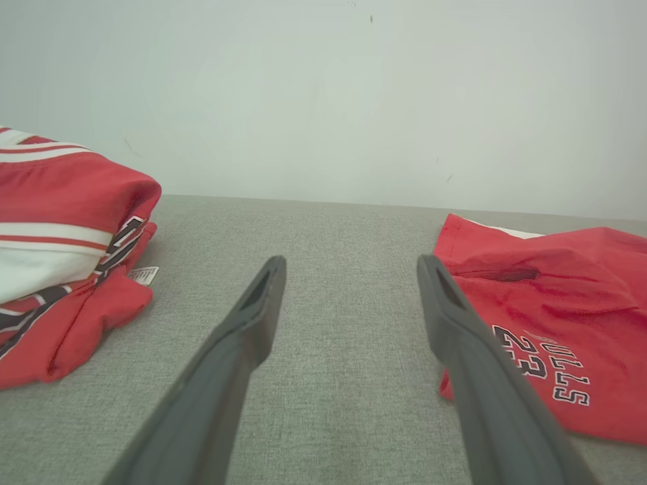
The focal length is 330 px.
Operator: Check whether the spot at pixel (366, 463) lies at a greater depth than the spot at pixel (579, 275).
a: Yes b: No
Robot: b
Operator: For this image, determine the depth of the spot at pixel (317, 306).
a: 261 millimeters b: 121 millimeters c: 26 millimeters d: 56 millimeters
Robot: a
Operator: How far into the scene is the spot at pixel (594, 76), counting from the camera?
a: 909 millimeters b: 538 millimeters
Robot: b
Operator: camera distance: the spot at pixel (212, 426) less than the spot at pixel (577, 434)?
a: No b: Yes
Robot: b
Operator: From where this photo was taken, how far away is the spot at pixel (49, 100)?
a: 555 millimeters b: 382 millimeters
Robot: a
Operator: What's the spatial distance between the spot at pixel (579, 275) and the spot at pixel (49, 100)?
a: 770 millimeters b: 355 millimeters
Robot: a
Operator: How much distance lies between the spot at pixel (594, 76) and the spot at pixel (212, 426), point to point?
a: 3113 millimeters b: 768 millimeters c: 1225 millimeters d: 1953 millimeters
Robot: b
